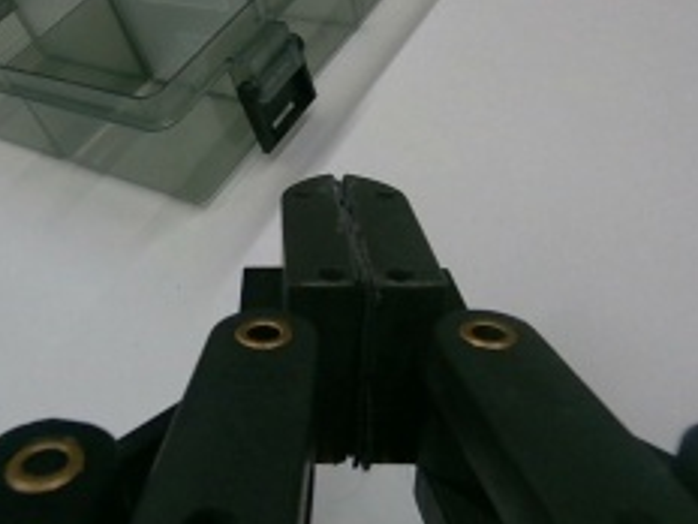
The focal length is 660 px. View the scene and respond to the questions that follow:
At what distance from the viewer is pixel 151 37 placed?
218 mm

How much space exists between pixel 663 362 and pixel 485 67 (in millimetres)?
111

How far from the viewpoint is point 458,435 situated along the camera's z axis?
0.073 meters

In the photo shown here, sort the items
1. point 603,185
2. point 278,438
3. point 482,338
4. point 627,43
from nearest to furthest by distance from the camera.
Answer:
point 278,438 → point 482,338 → point 603,185 → point 627,43

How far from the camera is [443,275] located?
0.287ft

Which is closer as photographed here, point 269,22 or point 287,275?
point 287,275

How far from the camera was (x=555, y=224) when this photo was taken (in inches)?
6.64

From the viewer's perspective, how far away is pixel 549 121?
192mm

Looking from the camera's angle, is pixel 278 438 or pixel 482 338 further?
pixel 482 338

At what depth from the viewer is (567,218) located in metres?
0.169

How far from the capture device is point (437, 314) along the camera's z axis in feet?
0.282

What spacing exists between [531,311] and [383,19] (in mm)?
135

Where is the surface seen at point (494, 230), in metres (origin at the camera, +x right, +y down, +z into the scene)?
(0.037, -0.008, 0.170)

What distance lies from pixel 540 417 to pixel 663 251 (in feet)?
0.359

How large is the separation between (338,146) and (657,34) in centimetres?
10.4

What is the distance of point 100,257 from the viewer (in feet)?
0.619

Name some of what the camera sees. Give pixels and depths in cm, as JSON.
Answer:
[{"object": "box", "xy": [112, 34], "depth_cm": 21.8}]

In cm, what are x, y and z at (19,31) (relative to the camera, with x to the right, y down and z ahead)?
(-13.3, -9.3, 25.2)
